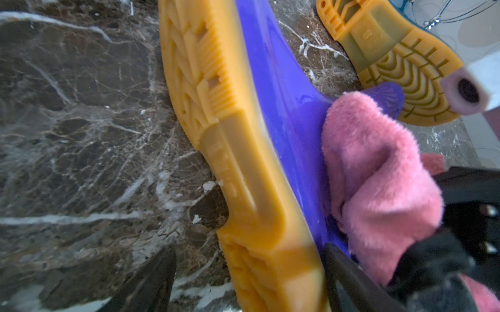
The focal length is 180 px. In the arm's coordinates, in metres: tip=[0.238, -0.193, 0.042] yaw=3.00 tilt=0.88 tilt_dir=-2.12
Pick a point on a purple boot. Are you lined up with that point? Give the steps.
Purple boot: pixel (243, 162)
Spot straight below the gripper: (247, 254)
Error right in the image: about -0.017 m
Error up in the image: about 0.039 m
Image right, in the arm's axes = (cos(yaw), sin(yaw)) = (cos(3.00), sin(3.00)) = (-0.990, 0.141)
Image up, in the arm's axes = (-sin(yaw), cos(yaw)) = (-0.141, -0.990)
Move = error right * image right + error up * image up = -0.017 * (-0.990, 0.141) + 0.039 * (-0.141, -0.990) = (0.011, -0.041) m
New position = tip + move = (0.238, -0.193) + (0.011, -0.041) = (0.249, -0.234) m
Length of the move = sqrt(0.011^2 + (-0.041)^2) = 0.042 m
Lined up (within 0.02 m)? 0.042 >= 0.02, so no
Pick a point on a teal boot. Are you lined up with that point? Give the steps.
Teal boot: pixel (389, 54)
Spot straight below the gripper: (247, 254)
Error right in the image: about 0.197 m
Error up in the image: about 0.207 m
Image right, in the arm's axes = (cos(yaw), sin(yaw)) = (cos(3.00), sin(3.00)) = (-0.990, 0.141)
Image up, in the arm's axes = (-sin(yaw), cos(yaw)) = (-0.141, -0.990)
Move = error right * image right + error up * image up = 0.197 * (-0.990, 0.141) + 0.207 * (-0.141, -0.990) = (-0.224, -0.177) m
New position = tip + move = (0.238, -0.193) + (-0.224, -0.177) = (0.014, -0.370) m
Length of the move = sqrt((-0.224)^2 + (-0.177)^2) = 0.285 m
Lined up (within 0.02 m)? 0.285 >= 0.02, so no
